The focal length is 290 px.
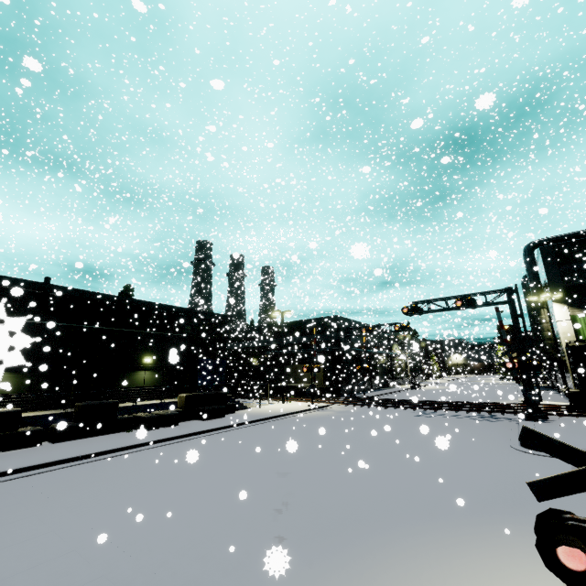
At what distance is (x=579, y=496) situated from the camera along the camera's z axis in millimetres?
8438

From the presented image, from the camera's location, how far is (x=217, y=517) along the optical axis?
7605mm

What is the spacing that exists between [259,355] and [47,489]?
39888mm

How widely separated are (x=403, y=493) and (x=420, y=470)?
2525mm

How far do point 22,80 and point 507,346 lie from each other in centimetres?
2597

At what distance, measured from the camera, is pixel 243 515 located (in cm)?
768

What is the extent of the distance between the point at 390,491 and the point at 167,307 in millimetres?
28848

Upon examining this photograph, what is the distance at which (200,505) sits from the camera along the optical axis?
326 inches

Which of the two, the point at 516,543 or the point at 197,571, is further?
the point at 516,543

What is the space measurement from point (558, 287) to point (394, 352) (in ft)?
102

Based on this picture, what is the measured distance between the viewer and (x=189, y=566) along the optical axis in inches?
225

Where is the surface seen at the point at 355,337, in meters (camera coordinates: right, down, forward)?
(9.95, 7.04, 46.47)

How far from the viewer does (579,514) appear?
746 cm

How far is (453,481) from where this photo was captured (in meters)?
9.77

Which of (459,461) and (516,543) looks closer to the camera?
(516,543)

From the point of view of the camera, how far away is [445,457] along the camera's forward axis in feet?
40.6

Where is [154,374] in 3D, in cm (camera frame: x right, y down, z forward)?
(-1066, 630, 2252)

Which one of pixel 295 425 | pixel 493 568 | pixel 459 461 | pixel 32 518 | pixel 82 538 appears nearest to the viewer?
pixel 493 568

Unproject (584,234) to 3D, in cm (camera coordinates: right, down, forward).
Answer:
(2821, -562, 2834)

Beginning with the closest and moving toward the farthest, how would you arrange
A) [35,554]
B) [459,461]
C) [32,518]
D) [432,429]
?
[35,554] < [32,518] < [459,461] < [432,429]

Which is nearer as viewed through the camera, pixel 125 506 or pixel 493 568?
pixel 493 568

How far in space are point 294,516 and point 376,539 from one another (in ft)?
7.05

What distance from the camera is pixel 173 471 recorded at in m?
11.3
